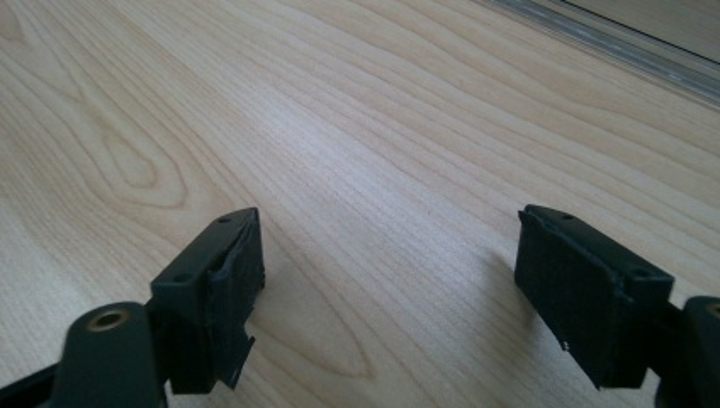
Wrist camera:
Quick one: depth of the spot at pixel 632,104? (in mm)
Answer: 137mm
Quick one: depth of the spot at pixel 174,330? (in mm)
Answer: 61mm
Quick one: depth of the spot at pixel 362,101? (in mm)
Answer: 139mm
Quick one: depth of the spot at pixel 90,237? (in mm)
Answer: 111mm
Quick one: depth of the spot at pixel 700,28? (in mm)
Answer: 159mm
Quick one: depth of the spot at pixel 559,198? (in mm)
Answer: 118mm
